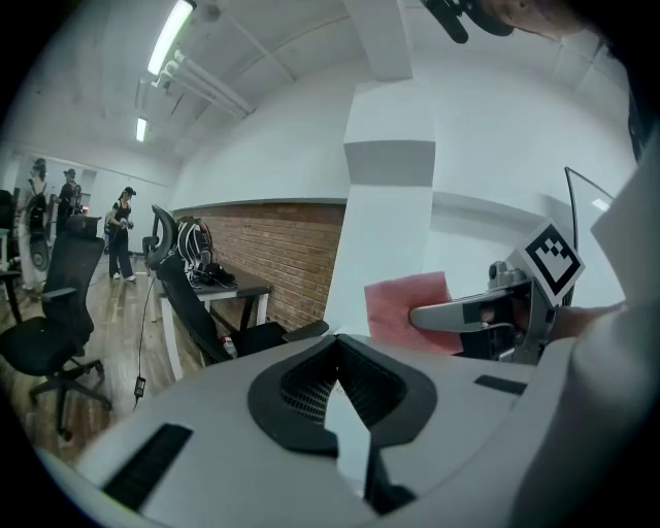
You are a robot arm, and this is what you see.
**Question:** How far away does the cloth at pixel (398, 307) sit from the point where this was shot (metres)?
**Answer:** 0.174 m

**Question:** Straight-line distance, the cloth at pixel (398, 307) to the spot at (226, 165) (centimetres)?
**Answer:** 233.6 cm

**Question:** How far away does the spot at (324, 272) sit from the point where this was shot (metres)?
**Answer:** 1.058 m

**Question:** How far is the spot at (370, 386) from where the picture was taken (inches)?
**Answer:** 2.7 in

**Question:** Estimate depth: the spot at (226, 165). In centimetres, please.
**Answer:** 154.2 cm

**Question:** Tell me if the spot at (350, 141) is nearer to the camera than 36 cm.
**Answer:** no

